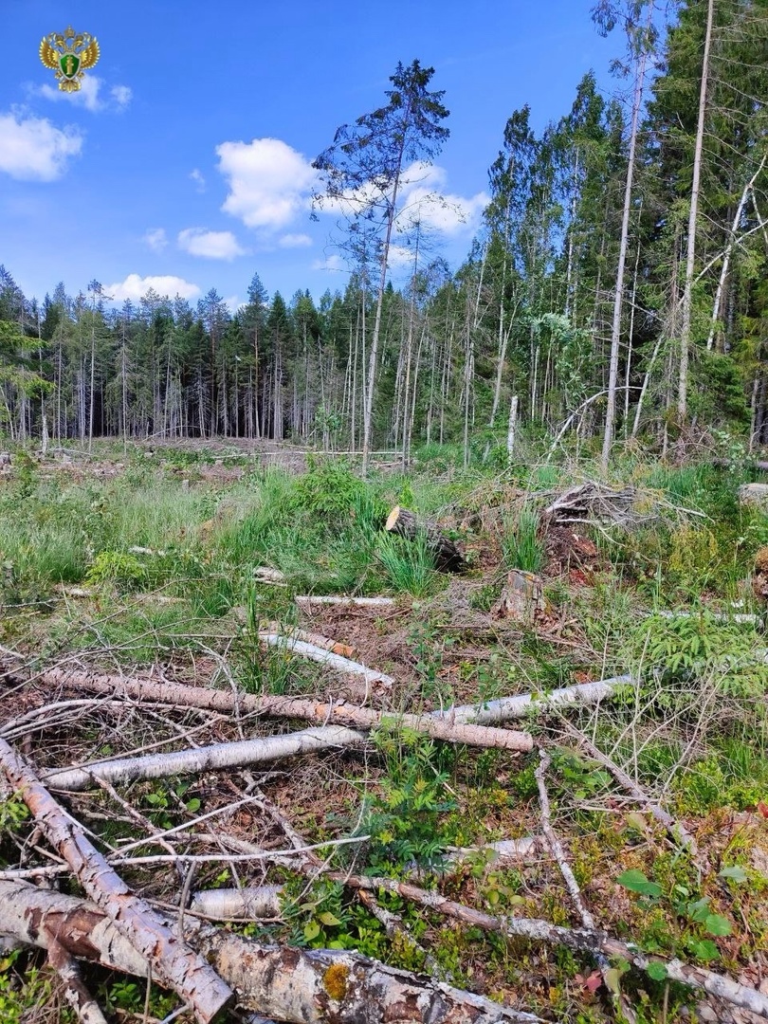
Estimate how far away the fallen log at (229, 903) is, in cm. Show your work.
Edges: (189, 908), (280, 901)
Real size ≈ 28.7 cm
Size in pixels = √((280 − 189)² + (908 − 901)²) = 91 px
Focal length ≈ 560 px
Distance from the camera = focal length × real size / size in pixels = 560 × 28.7 / 91 = 176.6 cm
